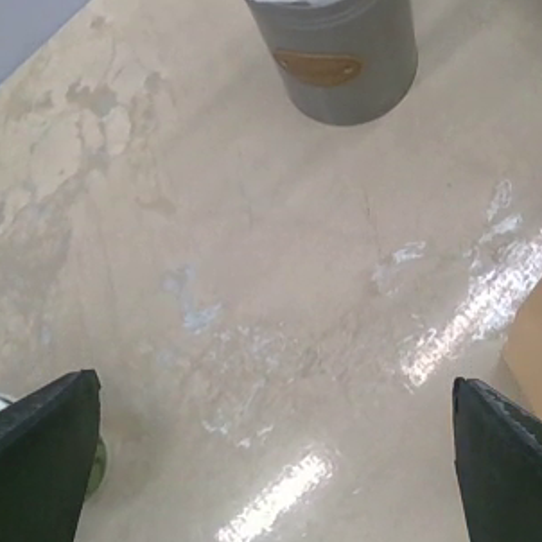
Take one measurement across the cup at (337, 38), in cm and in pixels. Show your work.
True size ≈ 9.4 cm
Opposite edges: (275, 62), (411, 11)
Apparent size = sqrt((411 - 275)^2 + (62 - 11)^2) = 145 px
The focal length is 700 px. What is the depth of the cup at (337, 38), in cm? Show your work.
Depth = focal length * true size / apparent size = 700 * 9.4 / 145 = 45.4 cm
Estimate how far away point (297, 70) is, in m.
0.460
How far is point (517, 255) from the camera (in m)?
0.486
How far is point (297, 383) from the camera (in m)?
0.495
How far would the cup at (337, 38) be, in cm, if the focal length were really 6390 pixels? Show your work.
Depth = focal length * true size / apparent size = 6390 * 9.4 / 145 = 414.2 cm
